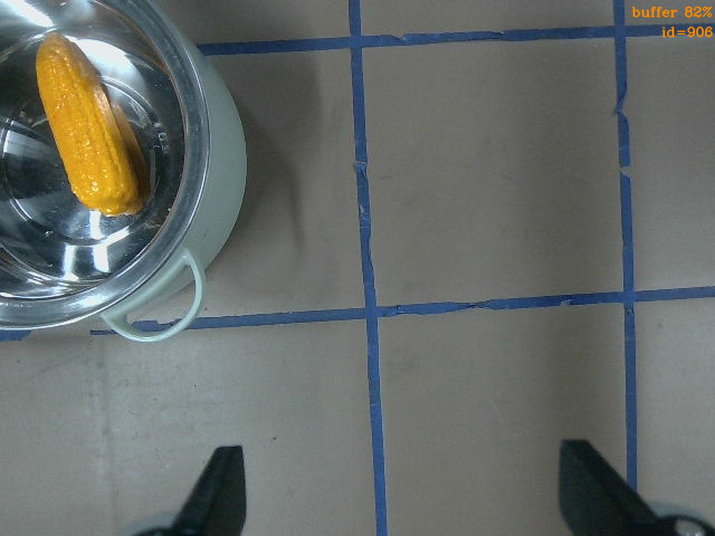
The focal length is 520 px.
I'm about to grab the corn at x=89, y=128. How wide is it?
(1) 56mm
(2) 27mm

1

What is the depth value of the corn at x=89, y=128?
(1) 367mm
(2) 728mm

1

